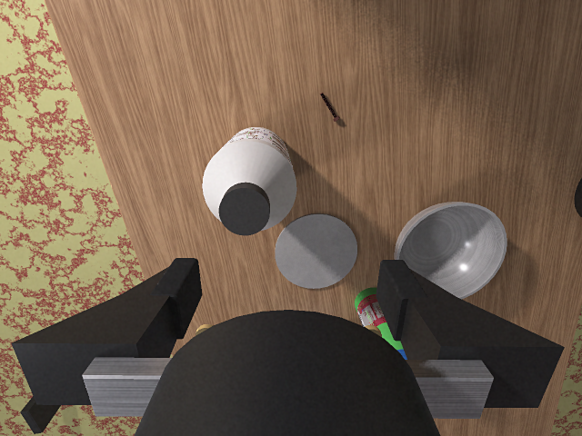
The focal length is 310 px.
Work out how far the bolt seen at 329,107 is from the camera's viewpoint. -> About 32.4 centimeters
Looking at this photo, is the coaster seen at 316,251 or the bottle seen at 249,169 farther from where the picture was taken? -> The coaster
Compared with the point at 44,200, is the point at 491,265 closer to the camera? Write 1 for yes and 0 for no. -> 1
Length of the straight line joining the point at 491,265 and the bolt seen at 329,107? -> About 25.8 centimeters
